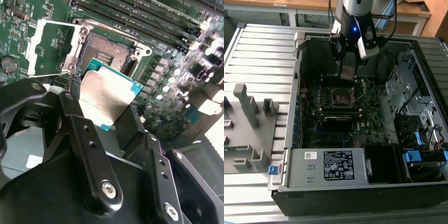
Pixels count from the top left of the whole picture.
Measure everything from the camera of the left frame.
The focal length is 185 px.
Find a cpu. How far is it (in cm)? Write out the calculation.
Location: (109, 91)
Endpoints: (80, 82), (125, 108)
Size in the image = sqrt((125 - 80)**2 + (108 - 82)**2) = 52 px
True size ~ 4.4 cm
Distance from the camera = focal length * true size / size in the image = 185 * 4.4 / 52 = 15.7 cm
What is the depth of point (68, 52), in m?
0.23
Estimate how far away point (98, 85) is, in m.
0.14
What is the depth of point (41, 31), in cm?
17.5
